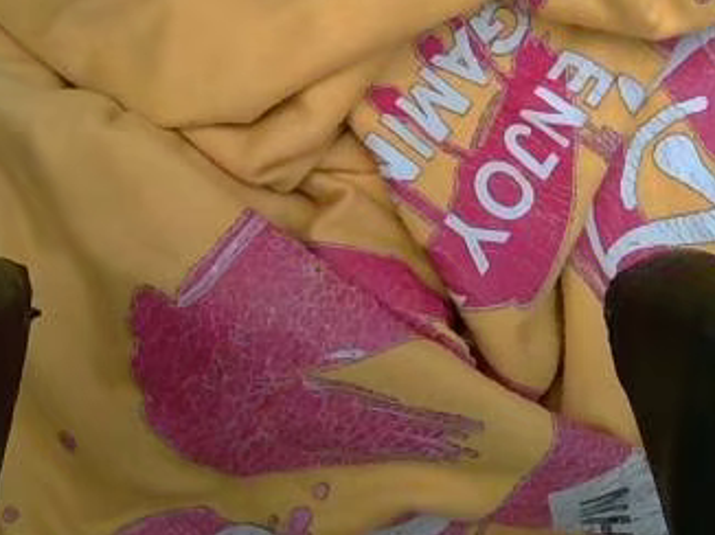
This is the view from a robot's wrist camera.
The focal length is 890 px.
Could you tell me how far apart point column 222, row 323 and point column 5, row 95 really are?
5.1 centimeters

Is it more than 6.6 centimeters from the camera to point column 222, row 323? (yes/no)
Yes

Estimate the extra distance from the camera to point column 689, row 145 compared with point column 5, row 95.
2.3 centimeters

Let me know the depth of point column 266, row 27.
13.2 centimeters

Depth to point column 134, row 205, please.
12.9 centimeters

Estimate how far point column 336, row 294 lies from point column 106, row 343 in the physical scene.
3.6 centimeters

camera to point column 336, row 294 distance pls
13.0 centimeters

